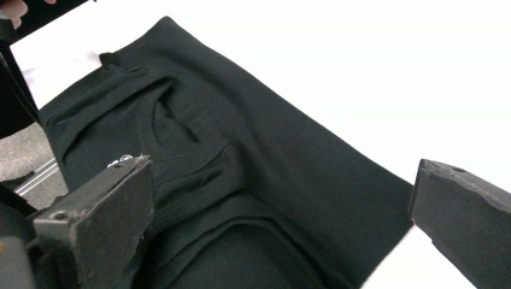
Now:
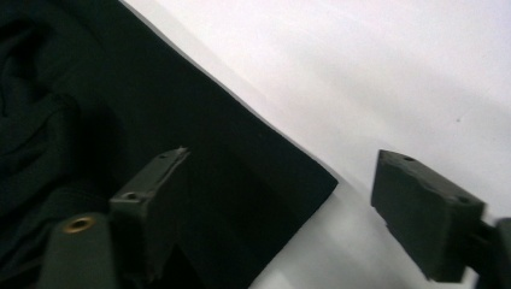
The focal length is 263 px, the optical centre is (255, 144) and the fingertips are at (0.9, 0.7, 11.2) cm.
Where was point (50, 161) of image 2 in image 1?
[230, 178]
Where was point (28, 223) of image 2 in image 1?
[209, 221]
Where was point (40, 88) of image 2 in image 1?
[185, 126]
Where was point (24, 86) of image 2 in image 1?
[178, 124]
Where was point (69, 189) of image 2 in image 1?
[243, 198]
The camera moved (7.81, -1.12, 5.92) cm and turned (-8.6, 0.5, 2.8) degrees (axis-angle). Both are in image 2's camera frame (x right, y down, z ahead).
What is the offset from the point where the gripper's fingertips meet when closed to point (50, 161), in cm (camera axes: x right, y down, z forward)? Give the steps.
Same point in image 1: (230, 178)
Lens distortion: small
With the camera's turn undone = (230, 178) rotated by (8.6, -0.5, -2.8) degrees = (229, 140)
Disparity in x = 229 - 50 = 179 px
Pixels from centre = 229 - 255 = -26 px
Depth = (focal length * move right - pixels from centre * move ahead) / disparity = (263 * 7.81 - (-26) * 5.92) / 179 = (2054.03 - (-153.92)) / 179 = 2207.95 / 179 = 12.3 cm
Right of the camera = (x - centre x) * depth / focal length = (50 - 255) * 12.3 / 263 = -9.6 cm
Down from the camera = (y - centre y) * depth / focal length = (161 - 144) * 12.3 / 263 = 0.8 cm
From the fingertips = (right, down, depth) - fingertips = (-9.6, 0.8, 12.3) - (0.9, 0.7, 11.2) = (-10.5, 0.1, 1.1) cm
Between the fingers? no
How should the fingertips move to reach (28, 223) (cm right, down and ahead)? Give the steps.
Same point in image 1: (209, 221)
Lens distortion: small
With the camera's turn undone = (209, 221) rotated by (8.6, -0.5, -2.8) degrees = (211, 182)
Disparity in x = 211 - 28 = 183 px
Pixels from centre = 211 - 255 = -44 px
Depth = (focal length * move right - pixels from centre * move ahead) / disparity = (263 * 7.81 - (-44) * 5.92) / 183 = (2054.03 - (-260.48)) / 183 = 2314.51 / 183 = 12.6 cm
Right of the camera = (x - centre x) * depth / focal length = (28 - 255) * 12.6 / 263 = -10.9 cm
Down from the camera = (y - centre y) * depth / focal length = (223 - 144) * 12.6 / 263 = 3.8 cm
From the fingertips = (right, down, depth) - fingertips = (-10.9, 3.8, 12.6) - (0.9, 0.7, 11.2) = (-11.8, 3.1, 1.4) cm
Between the fingers? no
